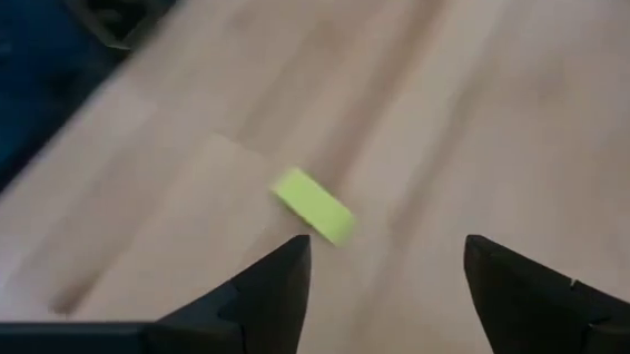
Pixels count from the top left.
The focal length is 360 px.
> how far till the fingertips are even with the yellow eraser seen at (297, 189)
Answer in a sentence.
Measured along the approach axis, the fingertips are short of the yellow eraser seen at (297, 189) by 0.097 m.
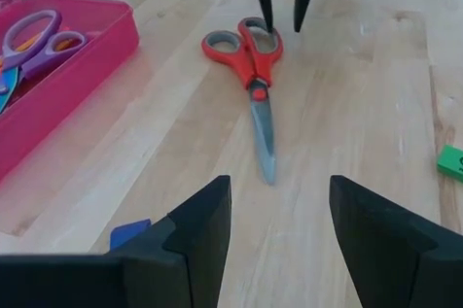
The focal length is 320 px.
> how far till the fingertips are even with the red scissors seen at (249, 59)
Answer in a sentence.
Measured along the approach axis, the fingertips are short of the red scissors seen at (249, 59) by 0.191 m.
